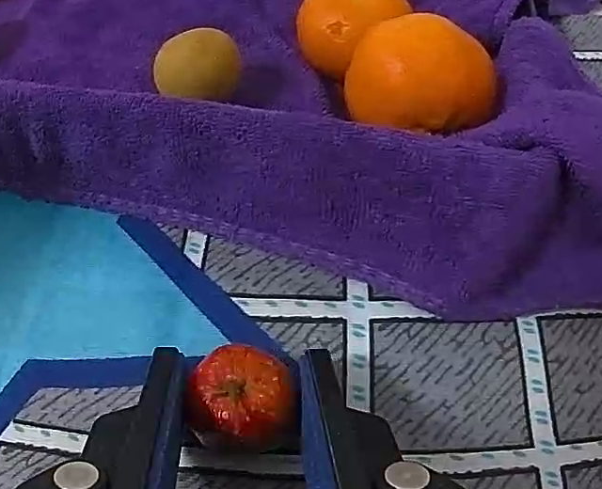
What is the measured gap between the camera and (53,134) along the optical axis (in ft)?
0.47

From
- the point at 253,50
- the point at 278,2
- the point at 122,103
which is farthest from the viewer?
the point at 278,2

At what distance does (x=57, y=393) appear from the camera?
0.13 metres

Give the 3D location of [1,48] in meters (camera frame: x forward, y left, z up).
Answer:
(0.210, 0.125, 0.082)

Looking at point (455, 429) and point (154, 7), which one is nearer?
point (455, 429)

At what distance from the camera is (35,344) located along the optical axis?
13.4cm

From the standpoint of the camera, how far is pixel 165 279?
14.6cm

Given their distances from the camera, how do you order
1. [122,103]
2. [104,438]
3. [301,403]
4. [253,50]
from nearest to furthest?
[104,438] → [301,403] → [122,103] → [253,50]

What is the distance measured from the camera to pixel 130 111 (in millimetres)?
133

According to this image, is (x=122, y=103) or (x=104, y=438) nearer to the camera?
(x=104, y=438)

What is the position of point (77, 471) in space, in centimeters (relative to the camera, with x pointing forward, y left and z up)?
(7.6, 3.2, -3.4)

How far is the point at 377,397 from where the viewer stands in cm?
12.6

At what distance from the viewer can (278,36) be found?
200 mm

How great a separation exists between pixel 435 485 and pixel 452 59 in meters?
0.11

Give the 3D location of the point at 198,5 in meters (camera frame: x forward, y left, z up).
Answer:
(0.224, 0.042, 0.100)

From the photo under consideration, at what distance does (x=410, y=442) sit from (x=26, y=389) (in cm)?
9.0

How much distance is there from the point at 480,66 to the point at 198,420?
111 mm

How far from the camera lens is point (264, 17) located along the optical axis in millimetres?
212

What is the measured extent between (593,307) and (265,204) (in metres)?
0.09

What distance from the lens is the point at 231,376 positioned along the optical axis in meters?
0.11

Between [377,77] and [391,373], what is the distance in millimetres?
75

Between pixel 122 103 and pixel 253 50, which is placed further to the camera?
pixel 253 50

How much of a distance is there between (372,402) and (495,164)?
2.30 inches
